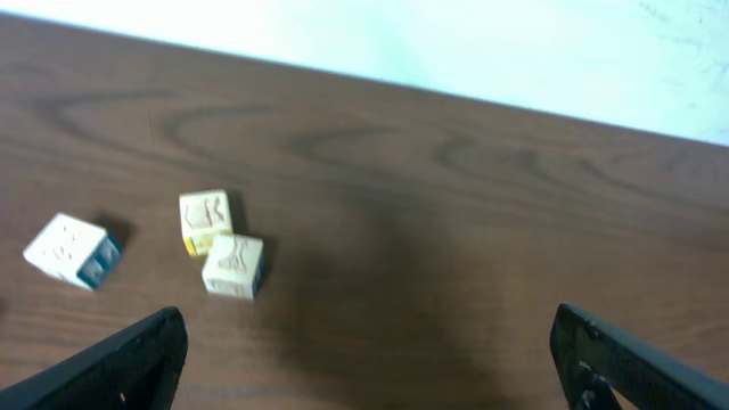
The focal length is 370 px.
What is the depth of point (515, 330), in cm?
27.7
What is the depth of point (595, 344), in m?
0.078
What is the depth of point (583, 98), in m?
0.406
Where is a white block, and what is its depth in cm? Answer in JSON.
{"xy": [234, 263], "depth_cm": 22.6}
